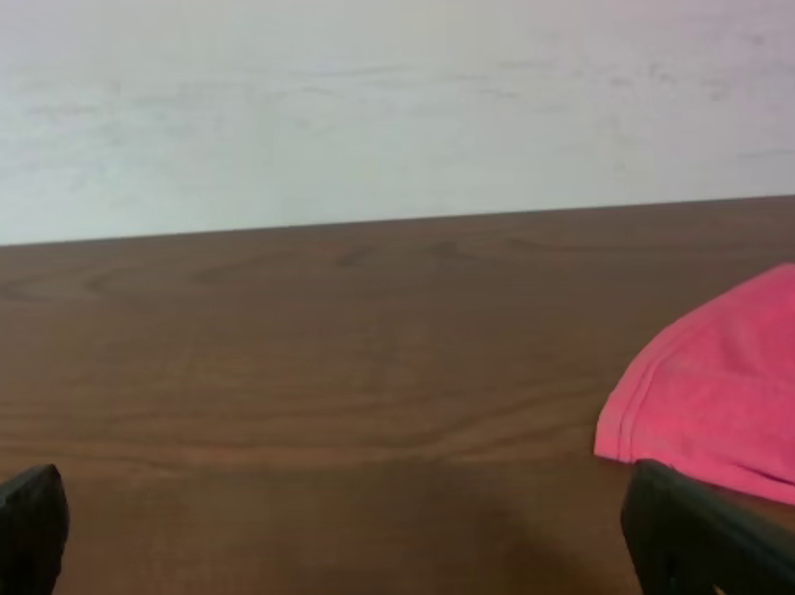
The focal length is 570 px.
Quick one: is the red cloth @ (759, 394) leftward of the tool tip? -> no
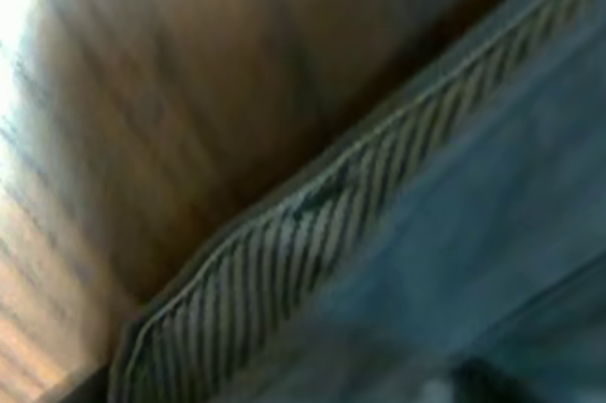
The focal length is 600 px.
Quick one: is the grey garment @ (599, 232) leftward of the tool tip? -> no
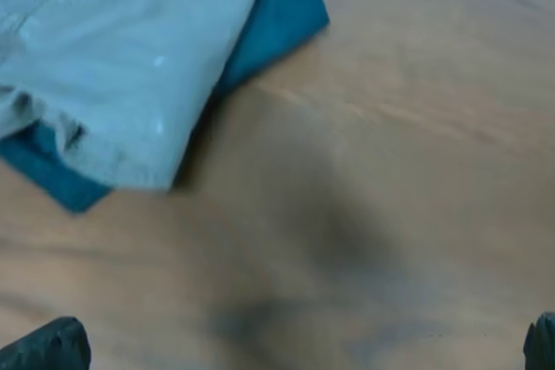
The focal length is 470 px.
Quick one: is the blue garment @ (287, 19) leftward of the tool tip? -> yes
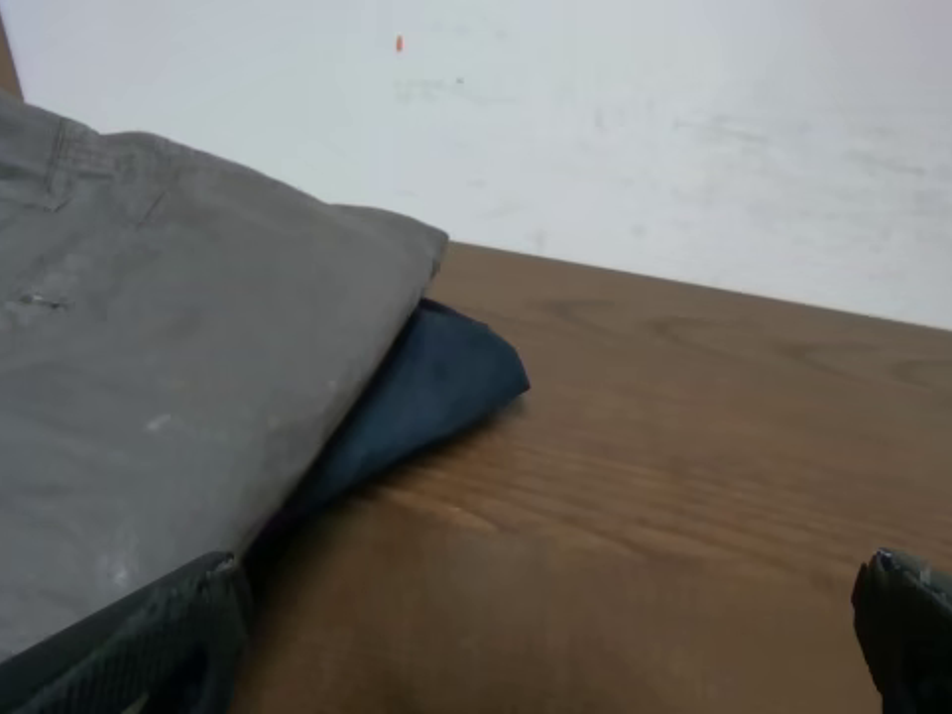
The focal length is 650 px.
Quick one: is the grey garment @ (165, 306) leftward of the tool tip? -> yes
